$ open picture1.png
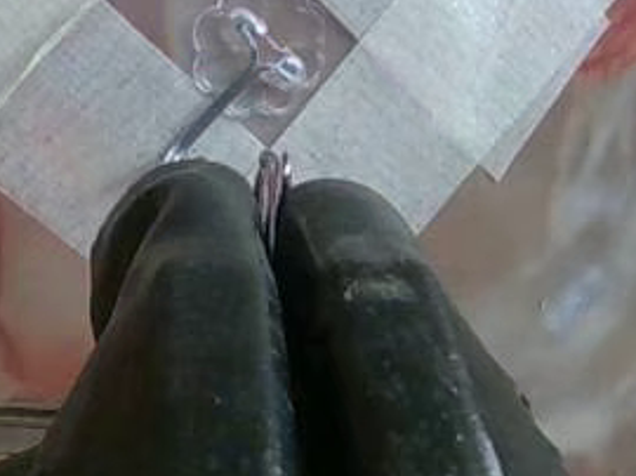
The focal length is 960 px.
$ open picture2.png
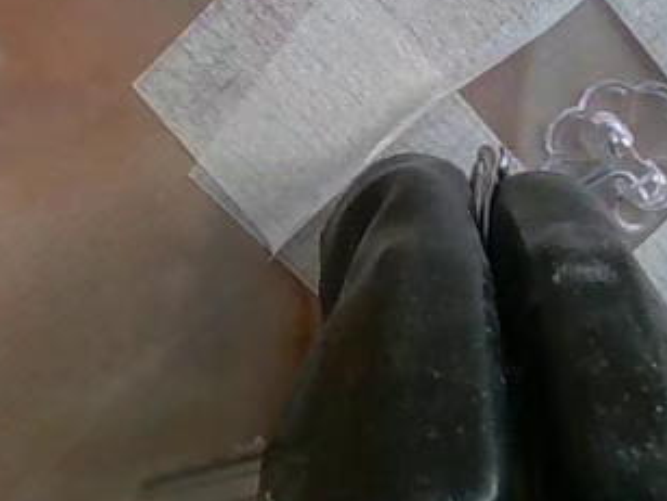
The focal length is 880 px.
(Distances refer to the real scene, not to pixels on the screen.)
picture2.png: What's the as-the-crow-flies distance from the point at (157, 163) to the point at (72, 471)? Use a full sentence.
Measured in 3D, the distance from the point at (157, 163) to the point at (72, 471) is 47 mm.
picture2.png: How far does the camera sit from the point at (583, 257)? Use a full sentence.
The distance from the camera to the point at (583, 257) is 78 mm.
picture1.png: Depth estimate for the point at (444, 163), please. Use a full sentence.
The range from the camera to the point at (444, 163) is 173 mm.
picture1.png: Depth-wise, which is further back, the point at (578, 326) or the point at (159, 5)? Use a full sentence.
Of the point at (578, 326) and the point at (159, 5), the more remote from the camera is the point at (578, 326).
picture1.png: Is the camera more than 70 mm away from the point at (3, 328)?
yes
